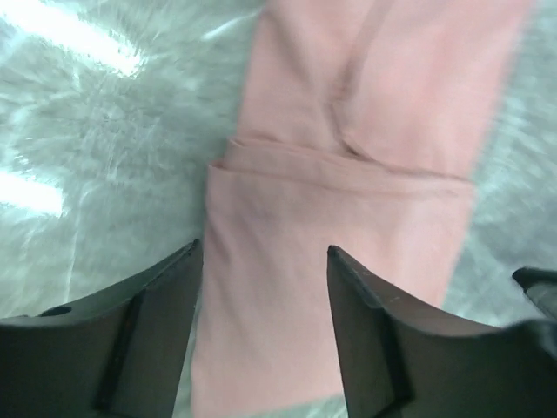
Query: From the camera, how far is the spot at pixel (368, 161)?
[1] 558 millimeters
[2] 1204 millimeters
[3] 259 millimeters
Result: 3
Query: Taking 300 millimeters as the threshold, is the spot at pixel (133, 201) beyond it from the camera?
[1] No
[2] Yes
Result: 1
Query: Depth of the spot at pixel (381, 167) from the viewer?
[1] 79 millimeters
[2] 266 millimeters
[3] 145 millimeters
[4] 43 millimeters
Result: 2
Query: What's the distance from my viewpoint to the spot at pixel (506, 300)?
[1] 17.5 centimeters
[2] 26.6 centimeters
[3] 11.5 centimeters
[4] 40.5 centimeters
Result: 4
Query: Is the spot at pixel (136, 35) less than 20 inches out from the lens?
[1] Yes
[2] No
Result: 1
